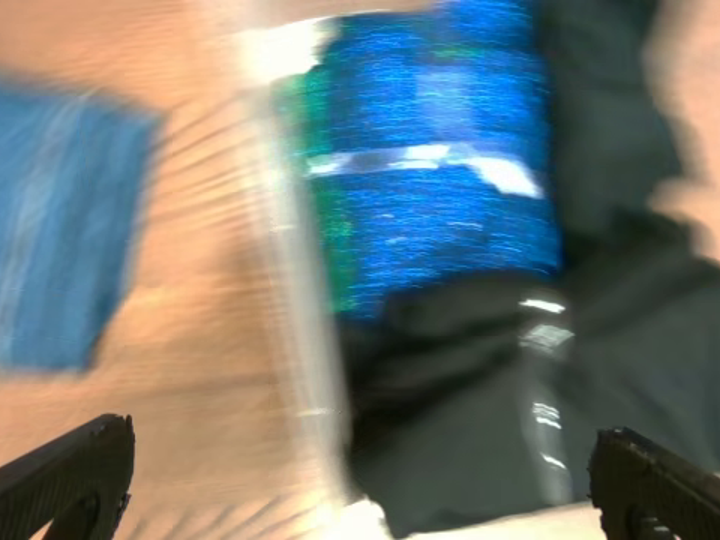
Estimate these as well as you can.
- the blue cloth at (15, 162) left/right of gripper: left
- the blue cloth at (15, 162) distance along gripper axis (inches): 8.8
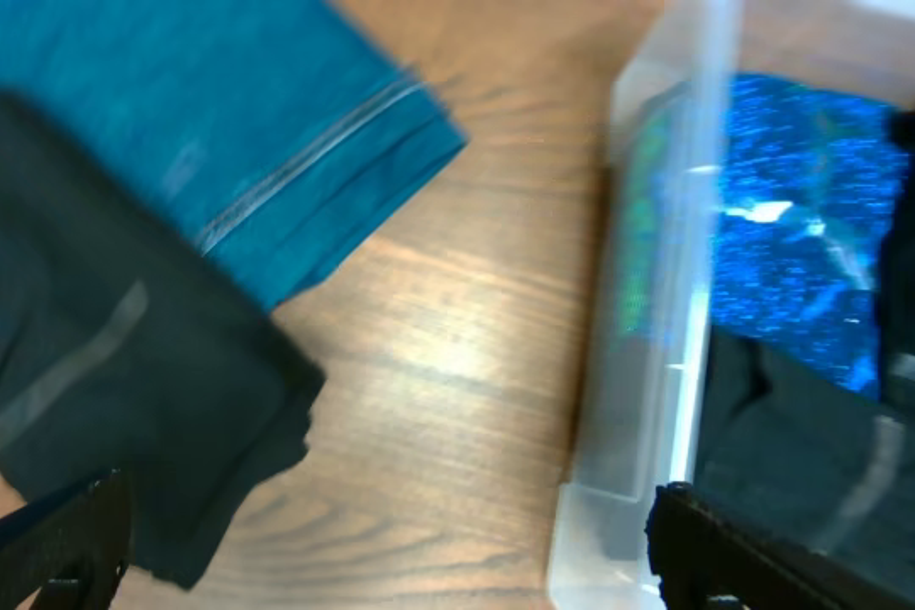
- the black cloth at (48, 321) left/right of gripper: left
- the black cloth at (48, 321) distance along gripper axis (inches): 6.8
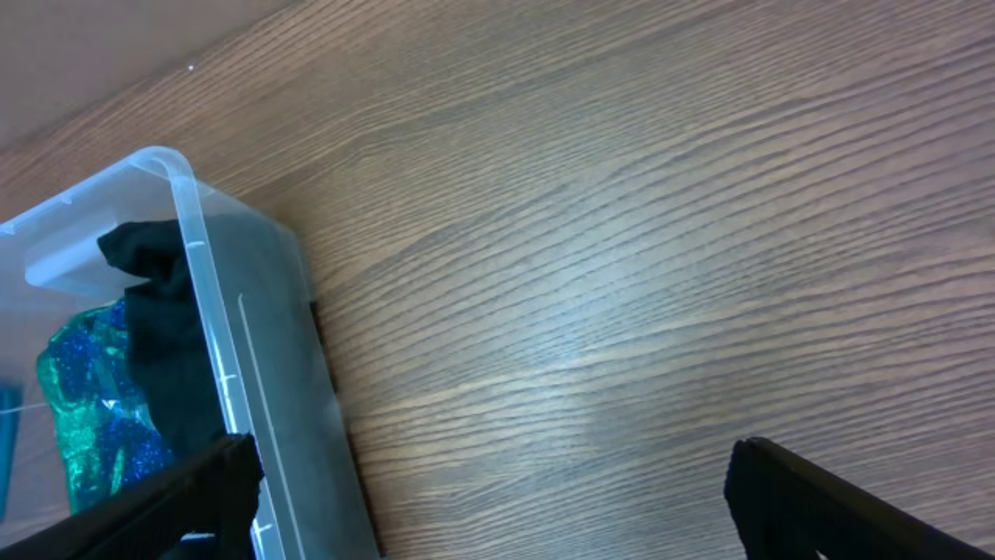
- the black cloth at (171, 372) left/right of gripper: left
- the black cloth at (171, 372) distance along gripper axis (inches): 8.5
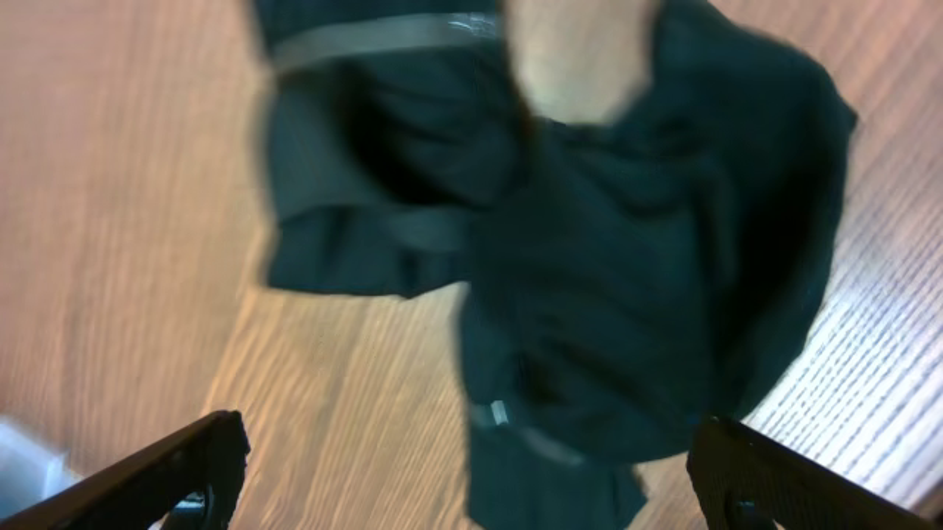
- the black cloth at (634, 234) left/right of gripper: right
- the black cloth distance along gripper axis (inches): 5.4
